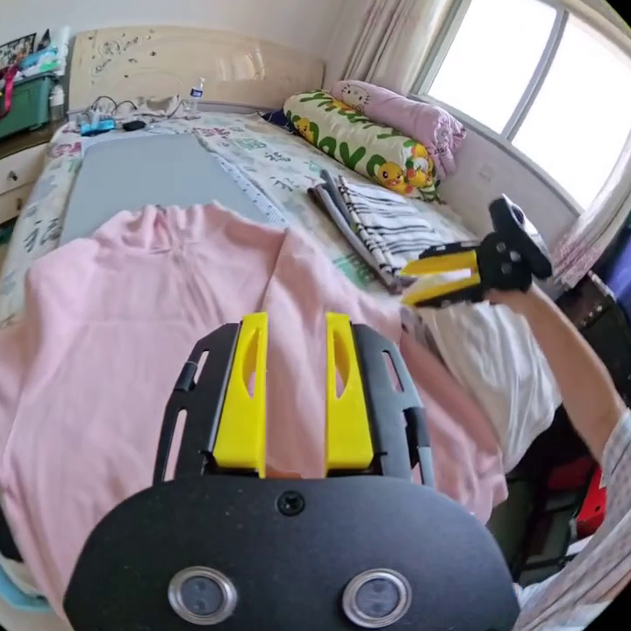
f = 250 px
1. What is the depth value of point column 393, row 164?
41.4 inches
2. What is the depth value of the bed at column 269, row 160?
35.0 inches
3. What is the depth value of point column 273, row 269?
17.1 inches
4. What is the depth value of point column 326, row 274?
17.3 inches
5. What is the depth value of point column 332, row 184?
26.9 inches
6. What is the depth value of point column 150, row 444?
8.0 inches
